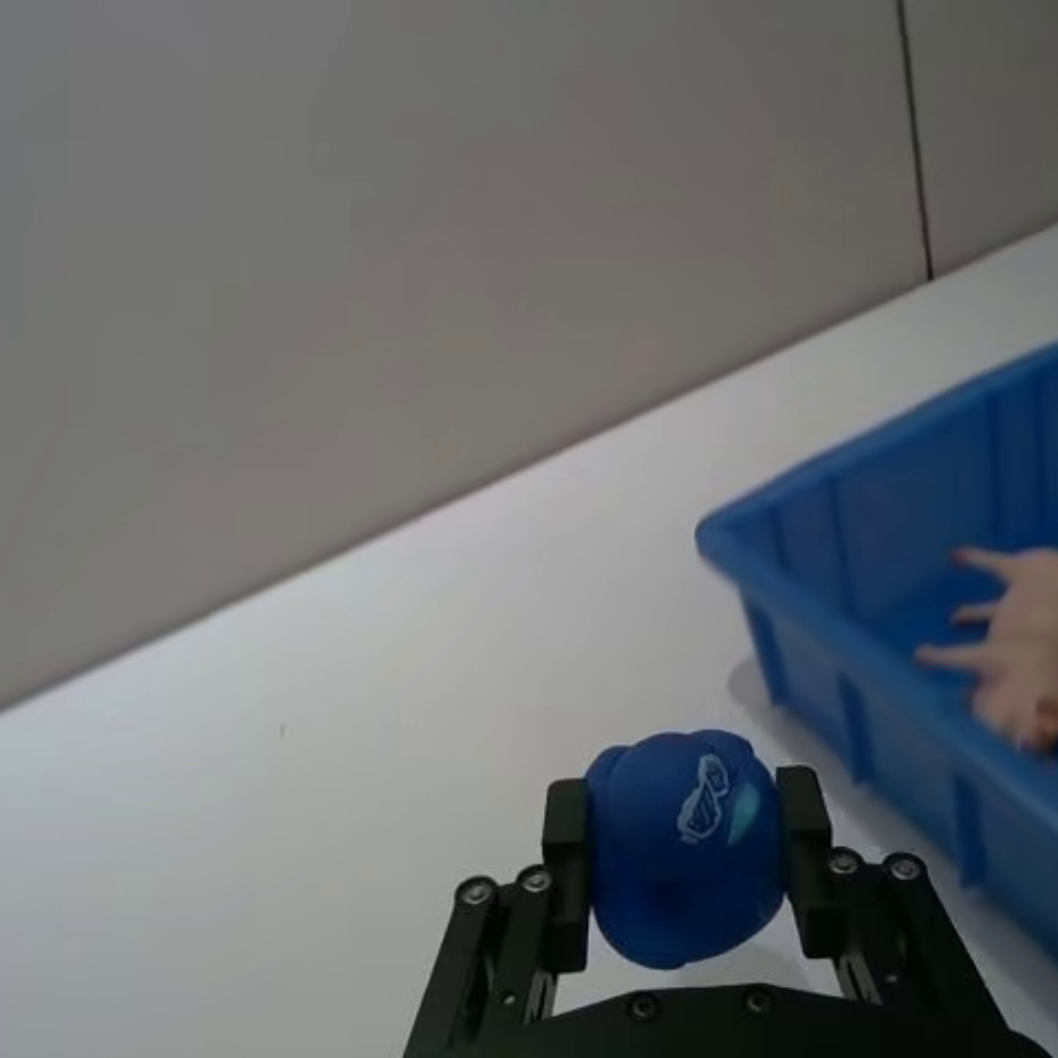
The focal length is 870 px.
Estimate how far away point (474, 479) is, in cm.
50.0
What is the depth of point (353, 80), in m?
0.410
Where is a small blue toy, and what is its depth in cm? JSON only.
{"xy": [684, 847], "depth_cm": 15.3}
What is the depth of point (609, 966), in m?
0.242
